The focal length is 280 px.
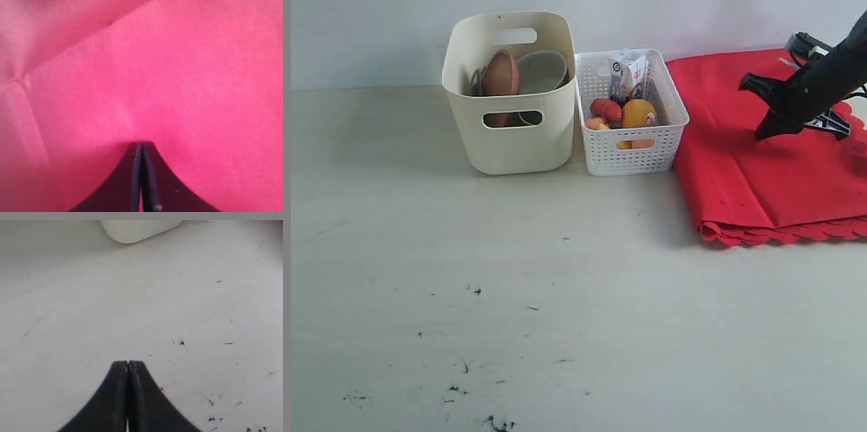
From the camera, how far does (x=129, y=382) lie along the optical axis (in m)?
0.098

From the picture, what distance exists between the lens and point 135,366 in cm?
11.1

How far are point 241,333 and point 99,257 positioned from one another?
0.261 metres

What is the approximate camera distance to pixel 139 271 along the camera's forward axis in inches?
18.29

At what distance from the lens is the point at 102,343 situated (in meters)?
0.419

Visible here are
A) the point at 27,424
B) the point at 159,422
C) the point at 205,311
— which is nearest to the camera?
the point at 159,422

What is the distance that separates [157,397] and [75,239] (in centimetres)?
45.1

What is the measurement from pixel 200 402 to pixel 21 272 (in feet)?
1.150

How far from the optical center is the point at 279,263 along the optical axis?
1.559 ft

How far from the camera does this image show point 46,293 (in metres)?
0.447

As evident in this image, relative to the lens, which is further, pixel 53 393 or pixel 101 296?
pixel 101 296

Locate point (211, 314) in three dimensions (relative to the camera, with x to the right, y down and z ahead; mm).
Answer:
(109, -19, 440)

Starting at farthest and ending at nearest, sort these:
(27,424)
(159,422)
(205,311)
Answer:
(205,311) → (27,424) → (159,422)

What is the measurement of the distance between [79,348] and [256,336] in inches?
10.43

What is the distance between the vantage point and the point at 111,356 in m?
0.413

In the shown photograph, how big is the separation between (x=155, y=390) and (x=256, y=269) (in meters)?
0.436

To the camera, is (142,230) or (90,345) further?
(142,230)

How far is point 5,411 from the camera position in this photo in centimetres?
38.4

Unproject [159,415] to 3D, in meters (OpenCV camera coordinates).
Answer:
(0.005, 0.024, 0.079)

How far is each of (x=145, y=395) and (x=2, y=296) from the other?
0.427 metres

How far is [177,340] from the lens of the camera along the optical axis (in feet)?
1.390

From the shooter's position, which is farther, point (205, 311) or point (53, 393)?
point (205, 311)

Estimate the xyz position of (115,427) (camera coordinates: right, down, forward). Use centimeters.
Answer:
(-0.7, 2.5, 7.1)
